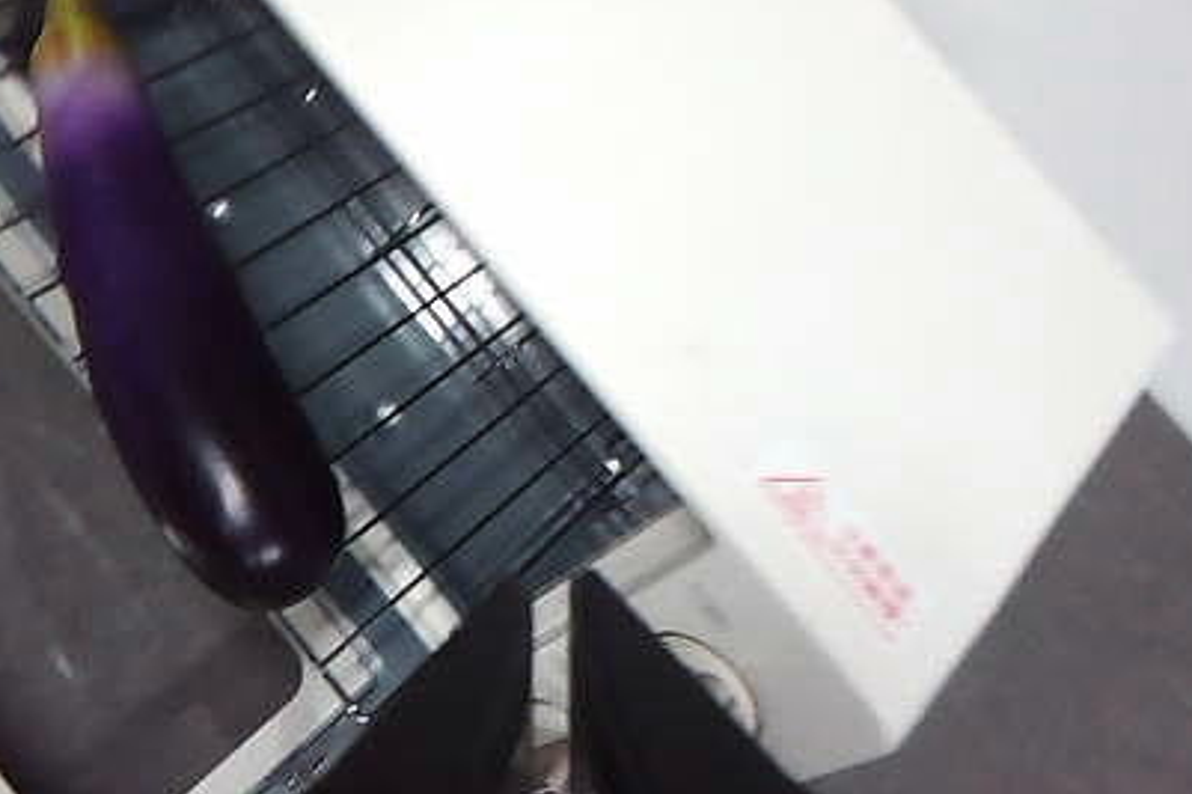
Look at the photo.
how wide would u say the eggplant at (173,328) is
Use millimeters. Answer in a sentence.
The true width of the eggplant at (173,328) is 44 millimeters.
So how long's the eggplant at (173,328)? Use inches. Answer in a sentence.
The longest visible dimension of the eggplant at (173,328) is 6.7 inches.
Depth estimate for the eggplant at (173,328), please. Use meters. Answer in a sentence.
The eggplant at (173,328) sits 0.357 meters from the camera.
